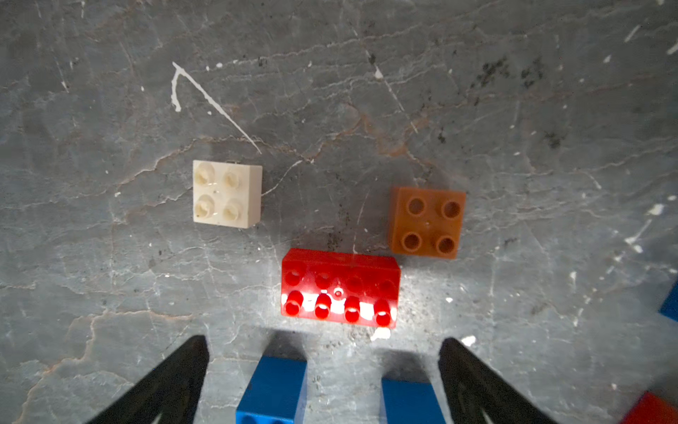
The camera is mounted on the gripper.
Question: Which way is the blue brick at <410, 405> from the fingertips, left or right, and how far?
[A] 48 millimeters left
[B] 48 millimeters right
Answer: B

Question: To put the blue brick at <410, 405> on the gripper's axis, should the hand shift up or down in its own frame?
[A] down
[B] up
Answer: A

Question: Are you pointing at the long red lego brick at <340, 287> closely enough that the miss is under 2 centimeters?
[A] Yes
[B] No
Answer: A

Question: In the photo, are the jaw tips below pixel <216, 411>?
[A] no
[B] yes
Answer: A

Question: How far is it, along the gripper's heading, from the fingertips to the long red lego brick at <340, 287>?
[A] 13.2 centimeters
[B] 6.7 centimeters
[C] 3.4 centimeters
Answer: C

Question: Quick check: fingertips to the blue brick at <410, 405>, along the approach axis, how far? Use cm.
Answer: 1.4 centimeters

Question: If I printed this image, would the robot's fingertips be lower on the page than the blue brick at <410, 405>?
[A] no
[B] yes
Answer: A

